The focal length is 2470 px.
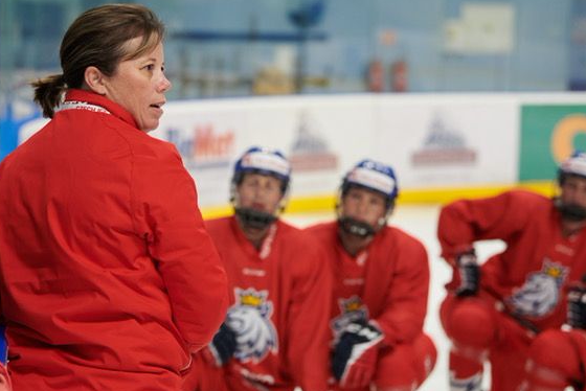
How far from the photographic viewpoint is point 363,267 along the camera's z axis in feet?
23.9

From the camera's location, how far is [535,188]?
19.5 metres

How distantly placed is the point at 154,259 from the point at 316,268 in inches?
129

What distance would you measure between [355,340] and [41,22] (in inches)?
312

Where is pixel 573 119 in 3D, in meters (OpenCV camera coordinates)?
(2.26, -0.61, 19.88)

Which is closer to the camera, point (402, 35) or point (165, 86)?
point (165, 86)

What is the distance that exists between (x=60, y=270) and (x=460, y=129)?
15.9 m

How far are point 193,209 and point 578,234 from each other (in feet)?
15.1

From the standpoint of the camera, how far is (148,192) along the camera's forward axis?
3417 mm

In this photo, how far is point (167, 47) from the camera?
17859 millimetres

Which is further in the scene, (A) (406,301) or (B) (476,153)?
(B) (476,153)

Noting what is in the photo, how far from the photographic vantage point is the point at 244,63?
19095 millimetres

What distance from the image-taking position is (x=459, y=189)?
62.7ft

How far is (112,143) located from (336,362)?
3.29 metres

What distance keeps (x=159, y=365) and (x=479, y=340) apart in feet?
13.6

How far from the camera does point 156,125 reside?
148 inches

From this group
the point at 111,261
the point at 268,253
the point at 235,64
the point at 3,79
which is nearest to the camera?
the point at 111,261

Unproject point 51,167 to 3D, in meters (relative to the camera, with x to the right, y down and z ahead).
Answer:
(-0.34, -0.04, 3.50)

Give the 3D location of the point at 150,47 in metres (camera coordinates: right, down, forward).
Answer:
(-0.21, -0.22, 3.61)

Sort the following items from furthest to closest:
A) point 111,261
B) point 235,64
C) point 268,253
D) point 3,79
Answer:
1. point 235,64
2. point 3,79
3. point 268,253
4. point 111,261

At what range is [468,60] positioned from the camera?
2082cm

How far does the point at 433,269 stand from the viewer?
13.6 metres
